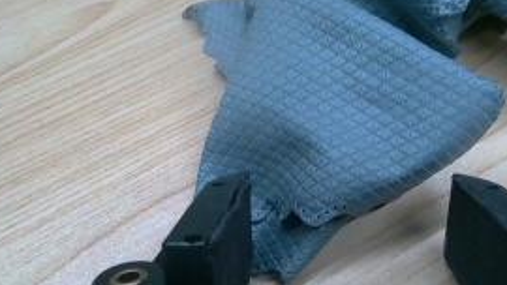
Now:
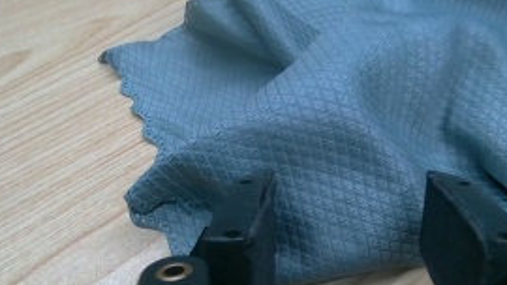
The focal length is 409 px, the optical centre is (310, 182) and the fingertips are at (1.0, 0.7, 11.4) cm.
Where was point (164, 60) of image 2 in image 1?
[248, 20]
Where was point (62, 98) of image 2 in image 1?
[146, 53]
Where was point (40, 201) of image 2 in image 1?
[123, 158]
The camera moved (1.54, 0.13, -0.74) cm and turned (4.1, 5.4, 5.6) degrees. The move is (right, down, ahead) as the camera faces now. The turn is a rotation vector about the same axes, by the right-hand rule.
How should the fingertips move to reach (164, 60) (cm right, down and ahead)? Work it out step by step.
In image 1: (248, 20)
Lens distortion: small
Corrected for the turn = (248, 20) rotated by (-4.1, -5.4, -5.6) degrees = (196, 59)
Parallax in x = 196 - 164 = 32 px
Pixels from centre = 196 - 310 = -114 px
Depth = (focal length * move right - pixels from centre * move ahead) / parallax = (409 * 1.54 - (-114) * (-0.74)) / 32 = (629.86 - 84.36) / 32 = 545.5 / 32 = 17.0 cm
Right of the camera = (x - centre x) * depth / focal length = (164 - 310) * 17.0 / 409 = -6.1 cm
Down from the camera = (y - centre y) * depth / focal length = (60 - 182) * 17.0 / 409 = -5.1 cm
From the fingertips = (right, down, depth) - fingertips = (-6.1, -5.1, 17.0) - (1.0, 0.7, 11.4) = (-7.1, -5.8, 5.6) cm
Would the fingertips close on that exact spot? no
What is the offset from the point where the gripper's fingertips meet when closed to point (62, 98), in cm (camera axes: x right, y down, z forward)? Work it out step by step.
In image 1: (146, 53)
Lens distortion: small
Corrected for the turn = (146, 53) rotated by (-4.1, -5.4, -5.6) degrees = (92, 98)
Parallax in x = 92 - 62 = 30 px
Pixels from centre = 92 - 310 = -218 px
Depth = (focal length * move right - pixels from centre * move ahead) / parallax = (409 * 1.54 - (-218) * (-0.74)) / 30 = (629.86 - 161.32) / 30 = 468.54 / 30 = 15.6 cm
Right of the camera = (x - centre x) * depth / focal length = (62 - 310) * 15.6 / 409 = -9.5 cm
Down from the camera = (y - centre y) * depth / focal length = (98 - 182) * 15.6 / 409 = -3.2 cm
From the fingertips = (right, down, depth) - fingertips = (-9.5, -3.2, 15.6) - (1.0, 0.7, 11.4) = (-10.5, -3.9, 4.2) cm
Would the fingertips close on that exact spot? no
